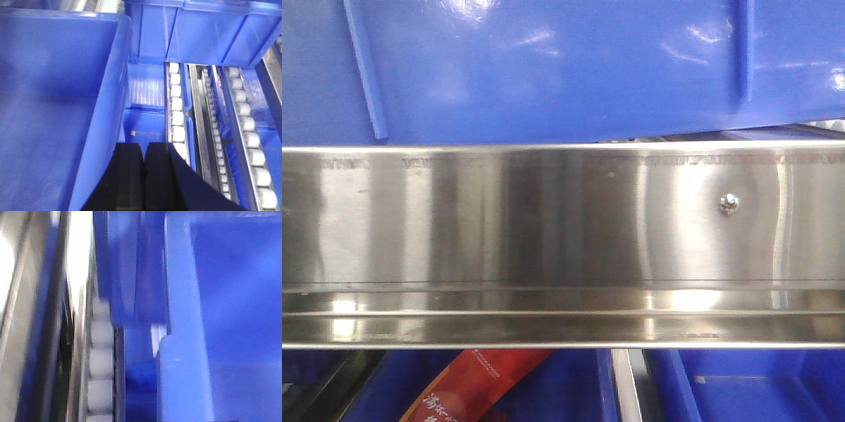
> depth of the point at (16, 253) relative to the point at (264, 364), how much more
about 9.0 cm
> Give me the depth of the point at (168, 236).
about 27.9 cm
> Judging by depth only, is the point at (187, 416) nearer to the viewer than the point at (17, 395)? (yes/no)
yes
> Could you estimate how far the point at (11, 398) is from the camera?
about 37.3 cm
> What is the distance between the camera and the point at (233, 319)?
about 37.4 cm
